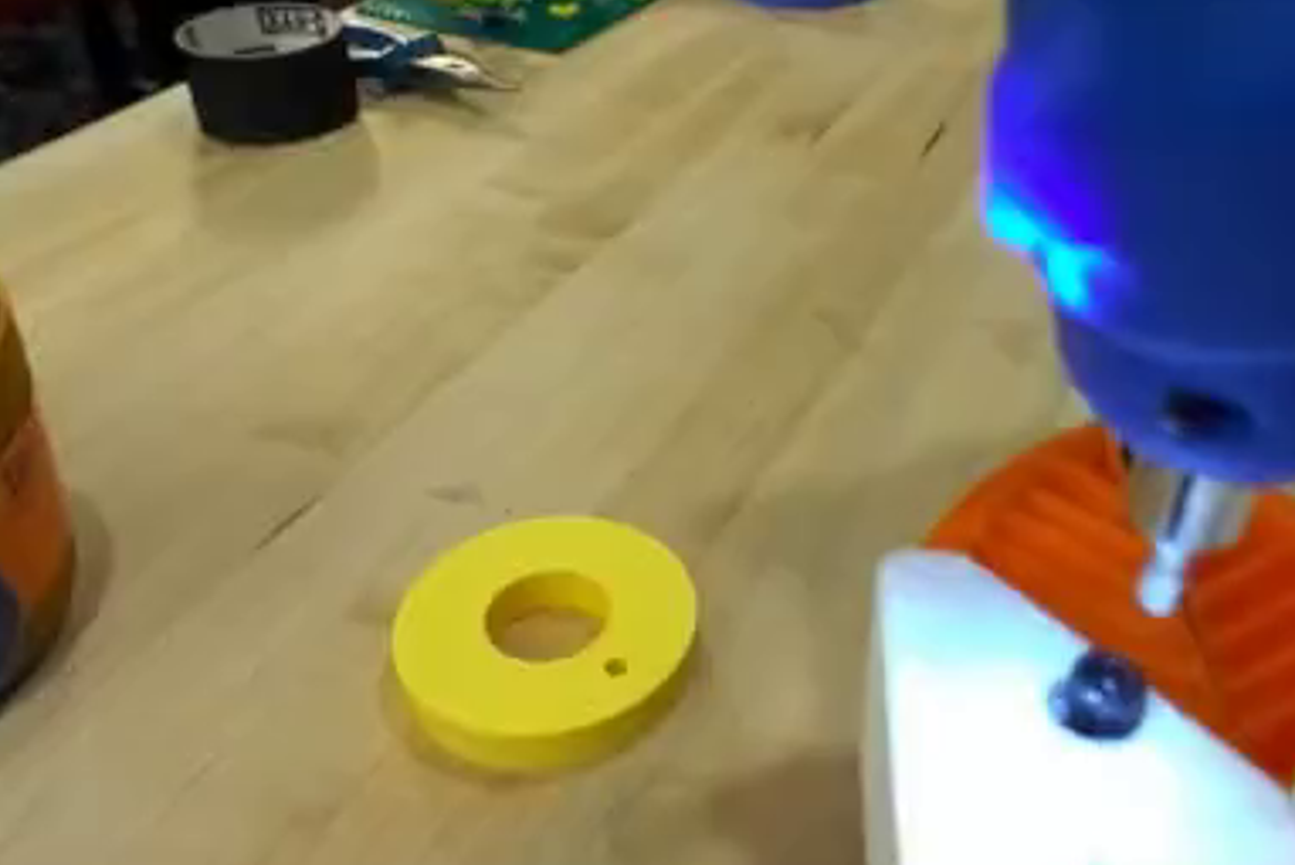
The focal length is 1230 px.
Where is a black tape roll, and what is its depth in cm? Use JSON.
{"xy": [262, 49], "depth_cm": 67.6}
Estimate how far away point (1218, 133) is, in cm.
9.6
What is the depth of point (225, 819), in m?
0.33
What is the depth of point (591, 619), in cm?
38.4
